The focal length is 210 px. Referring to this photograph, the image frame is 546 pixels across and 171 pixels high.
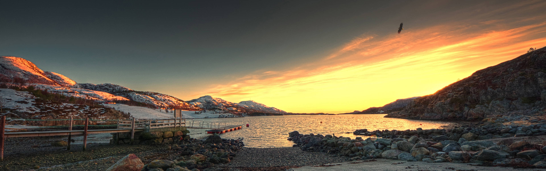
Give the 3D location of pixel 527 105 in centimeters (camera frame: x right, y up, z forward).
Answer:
(5783, -451, 4791)

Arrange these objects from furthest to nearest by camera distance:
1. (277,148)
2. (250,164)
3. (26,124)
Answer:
(26,124) → (277,148) → (250,164)

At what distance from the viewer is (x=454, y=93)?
74375 millimetres

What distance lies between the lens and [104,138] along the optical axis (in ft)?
107

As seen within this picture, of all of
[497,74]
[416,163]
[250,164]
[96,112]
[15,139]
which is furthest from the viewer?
[497,74]

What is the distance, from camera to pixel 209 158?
14938mm

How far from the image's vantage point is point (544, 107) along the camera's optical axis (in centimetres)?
3981

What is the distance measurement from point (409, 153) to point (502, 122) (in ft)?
115

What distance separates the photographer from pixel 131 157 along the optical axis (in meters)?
10.7

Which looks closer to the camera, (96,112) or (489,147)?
(489,147)

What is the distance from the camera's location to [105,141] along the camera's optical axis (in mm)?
28344

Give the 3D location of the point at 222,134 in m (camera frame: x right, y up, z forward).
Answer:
(-10.25, -9.99, 42.97)

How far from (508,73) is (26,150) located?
100934 mm

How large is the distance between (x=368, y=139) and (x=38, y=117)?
185 feet

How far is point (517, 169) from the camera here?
7758 millimetres

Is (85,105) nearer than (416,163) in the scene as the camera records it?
No

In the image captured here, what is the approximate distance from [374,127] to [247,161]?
4457 centimetres

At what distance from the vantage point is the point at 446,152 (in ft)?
43.5

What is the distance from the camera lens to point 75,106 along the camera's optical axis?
53.2 m

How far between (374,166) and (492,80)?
8231 cm

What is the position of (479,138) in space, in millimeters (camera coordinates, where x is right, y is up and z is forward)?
(23131, -5940, 23562)

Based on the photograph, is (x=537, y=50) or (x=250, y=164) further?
(x=537, y=50)

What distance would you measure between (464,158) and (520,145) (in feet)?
12.9
